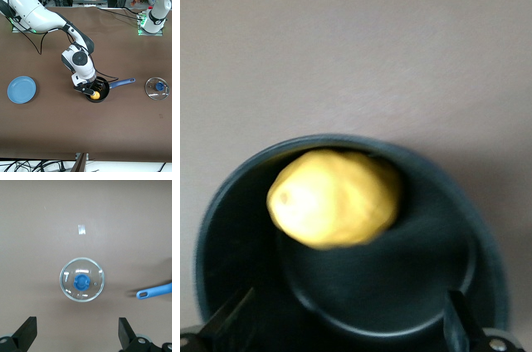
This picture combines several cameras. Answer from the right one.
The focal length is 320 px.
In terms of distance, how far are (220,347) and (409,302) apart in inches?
5.56

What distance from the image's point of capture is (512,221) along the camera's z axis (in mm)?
214

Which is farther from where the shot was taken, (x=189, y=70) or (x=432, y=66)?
(x=189, y=70)

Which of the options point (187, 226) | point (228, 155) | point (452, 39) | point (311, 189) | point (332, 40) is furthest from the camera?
point (187, 226)

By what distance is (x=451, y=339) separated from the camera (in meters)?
0.13

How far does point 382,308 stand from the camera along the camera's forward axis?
0.23 meters

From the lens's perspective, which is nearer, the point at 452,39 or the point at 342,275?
the point at 452,39

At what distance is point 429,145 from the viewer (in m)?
0.23

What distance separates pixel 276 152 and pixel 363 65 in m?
0.10

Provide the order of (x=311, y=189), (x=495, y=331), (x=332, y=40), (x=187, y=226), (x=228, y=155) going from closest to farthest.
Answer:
(x=495, y=331)
(x=311, y=189)
(x=332, y=40)
(x=228, y=155)
(x=187, y=226)

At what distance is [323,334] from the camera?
0.780 feet

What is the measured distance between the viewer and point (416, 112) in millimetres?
226

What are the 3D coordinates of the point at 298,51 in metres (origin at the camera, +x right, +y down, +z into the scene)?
(-0.043, -0.094, 0.245)

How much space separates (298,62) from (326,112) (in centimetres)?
4.4

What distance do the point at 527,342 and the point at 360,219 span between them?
159 mm

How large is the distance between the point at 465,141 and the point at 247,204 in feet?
0.49

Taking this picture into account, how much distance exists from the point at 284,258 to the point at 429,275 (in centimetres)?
10.8

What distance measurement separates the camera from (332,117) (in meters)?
0.24

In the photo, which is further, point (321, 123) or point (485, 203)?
point (321, 123)

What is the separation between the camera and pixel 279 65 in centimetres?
25.1

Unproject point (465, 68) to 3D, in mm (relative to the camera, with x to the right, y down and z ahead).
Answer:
(74, -73, 213)

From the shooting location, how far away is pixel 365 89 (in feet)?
0.77

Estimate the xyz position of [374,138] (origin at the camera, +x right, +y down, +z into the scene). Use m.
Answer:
(0.014, -0.028, 0.236)
